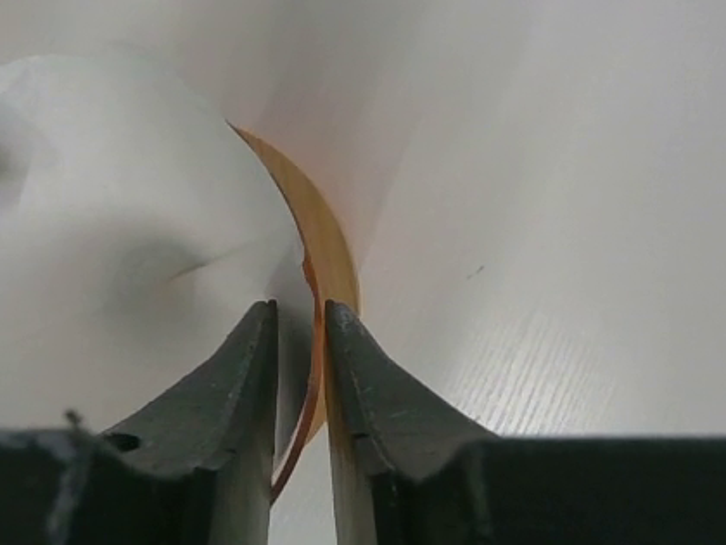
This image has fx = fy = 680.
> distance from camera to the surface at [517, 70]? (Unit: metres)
0.334 metres.
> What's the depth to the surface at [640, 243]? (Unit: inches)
13.1 inches.
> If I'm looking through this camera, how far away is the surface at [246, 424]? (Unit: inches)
3.3 inches.
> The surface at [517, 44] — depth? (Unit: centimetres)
33.4 centimetres.
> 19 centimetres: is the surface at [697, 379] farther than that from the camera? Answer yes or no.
Yes.
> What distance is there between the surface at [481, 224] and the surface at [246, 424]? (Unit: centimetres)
26.6 centimetres.
